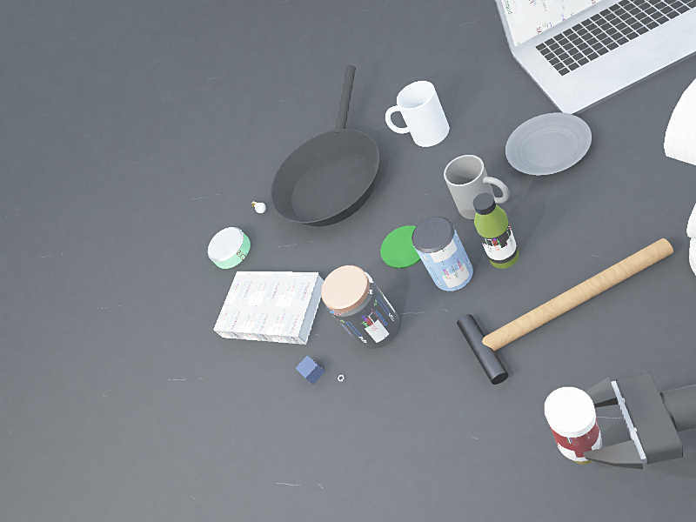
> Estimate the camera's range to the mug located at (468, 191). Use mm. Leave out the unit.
951
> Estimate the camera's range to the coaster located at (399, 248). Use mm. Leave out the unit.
1036
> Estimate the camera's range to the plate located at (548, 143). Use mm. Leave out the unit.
1027
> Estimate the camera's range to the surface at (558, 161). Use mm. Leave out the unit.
998
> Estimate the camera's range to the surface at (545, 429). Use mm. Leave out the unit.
775
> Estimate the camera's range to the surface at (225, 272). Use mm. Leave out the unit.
1192
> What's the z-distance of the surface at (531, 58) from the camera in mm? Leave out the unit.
1150
